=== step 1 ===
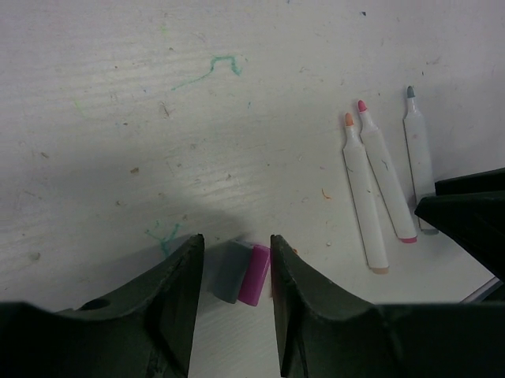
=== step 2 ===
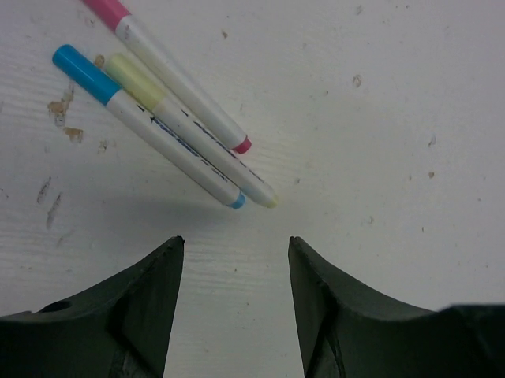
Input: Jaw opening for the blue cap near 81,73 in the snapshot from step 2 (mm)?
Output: 12 millimeters
